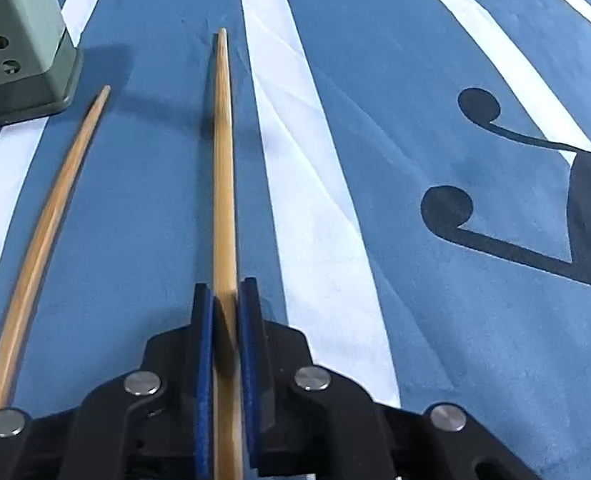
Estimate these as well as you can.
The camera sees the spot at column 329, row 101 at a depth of 18.6 cm.
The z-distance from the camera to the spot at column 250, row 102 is 18.6 cm.
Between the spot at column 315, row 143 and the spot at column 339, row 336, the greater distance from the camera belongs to the spot at column 315, row 143.
